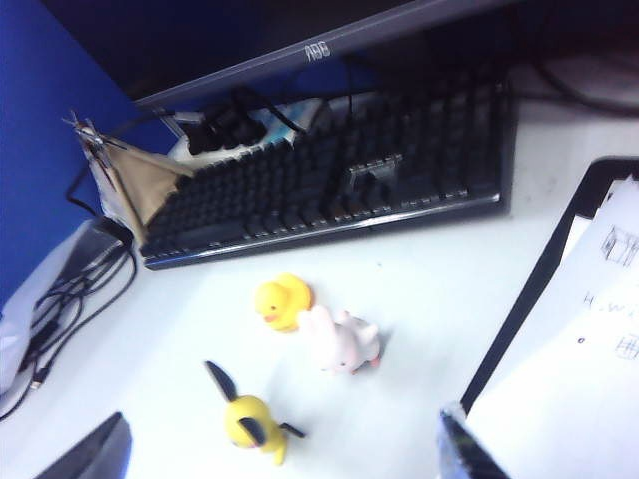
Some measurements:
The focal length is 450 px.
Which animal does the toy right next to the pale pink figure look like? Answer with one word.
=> Duck
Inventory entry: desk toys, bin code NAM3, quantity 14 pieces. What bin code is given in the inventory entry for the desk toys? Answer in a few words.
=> Bin code NAM3
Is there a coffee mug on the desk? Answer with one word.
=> No
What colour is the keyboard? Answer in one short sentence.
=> The keyboard is black.
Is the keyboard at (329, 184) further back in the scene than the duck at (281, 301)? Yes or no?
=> Yes.
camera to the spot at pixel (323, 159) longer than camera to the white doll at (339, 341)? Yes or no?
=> Yes.
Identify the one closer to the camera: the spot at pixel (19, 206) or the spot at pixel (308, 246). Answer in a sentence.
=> Comparing how far the spot at pixel (19, 206) and the spot at pixel (308, 246) are from the camera, the nearer is the spot at pixel (308, 246).
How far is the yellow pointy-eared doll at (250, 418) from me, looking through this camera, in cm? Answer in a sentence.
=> Along the camera's viewing axis, the yellow pointy-eared doll at (250, 418) is 26.4cm out.
